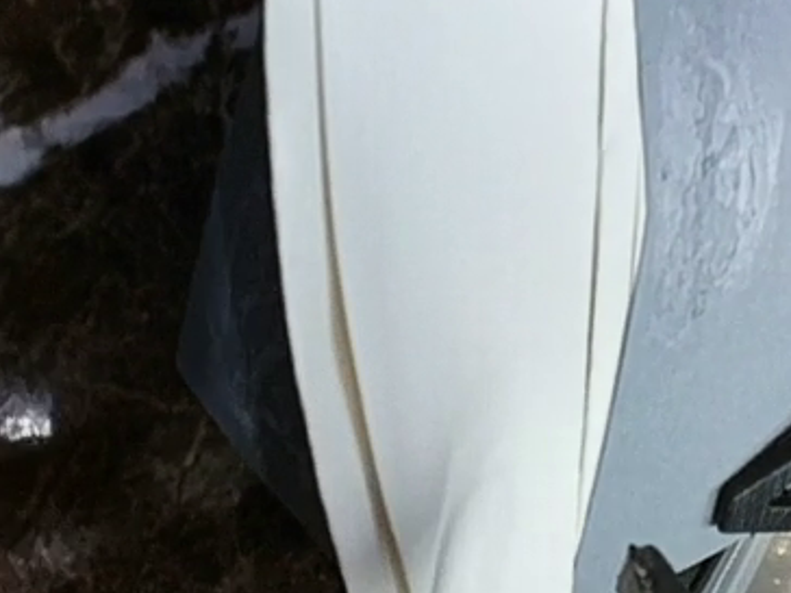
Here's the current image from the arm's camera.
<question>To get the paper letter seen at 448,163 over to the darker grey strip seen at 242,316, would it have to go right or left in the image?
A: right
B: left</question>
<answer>B</answer>
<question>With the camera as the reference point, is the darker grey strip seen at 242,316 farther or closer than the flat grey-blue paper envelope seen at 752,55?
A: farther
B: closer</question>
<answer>B</answer>
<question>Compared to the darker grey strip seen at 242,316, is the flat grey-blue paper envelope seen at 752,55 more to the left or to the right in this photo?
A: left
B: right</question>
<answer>B</answer>
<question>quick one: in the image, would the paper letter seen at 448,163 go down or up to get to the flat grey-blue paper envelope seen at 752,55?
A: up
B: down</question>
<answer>A</answer>
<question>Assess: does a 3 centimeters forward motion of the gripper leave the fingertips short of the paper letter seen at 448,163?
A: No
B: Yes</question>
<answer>B</answer>
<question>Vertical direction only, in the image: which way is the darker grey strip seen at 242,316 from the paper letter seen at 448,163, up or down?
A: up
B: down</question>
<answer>B</answer>
